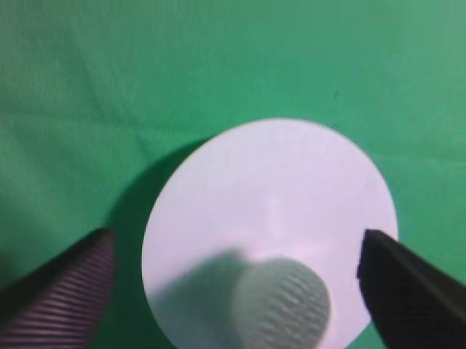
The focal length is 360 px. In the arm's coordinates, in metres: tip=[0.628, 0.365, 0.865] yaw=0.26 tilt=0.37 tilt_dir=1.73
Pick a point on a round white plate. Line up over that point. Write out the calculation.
Round white plate: at (291, 182)
Spot straight below the gripper: (234, 232)
Error right in the image ≈ 0.027 m
Error up in the image ≈ 0.022 m
Image right, in the arm's axes = (cos(yaw), sin(yaw)) = (cos(0.26), sin(0.26)) = (0.966, 0.257)
Image up, in the arm's axes = (-sin(yaw), cos(yaw)) = (-0.257, 0.966)
Move = error right × image right + error up × image up = 0.027 × (0.966, 0.257) + 0.022 × (-0.257, 0.966) = (0.020, 0.028) m
Target = tip + move = (0.628, 0.365) + (0.020, 0.028) = (0.648, 0.393) m
Distance to move = √(0.020² + 0.028²) = 0.034 m
Lined up to begin with (within 0.02 m)? 0.034 ≥ 0.02, so no
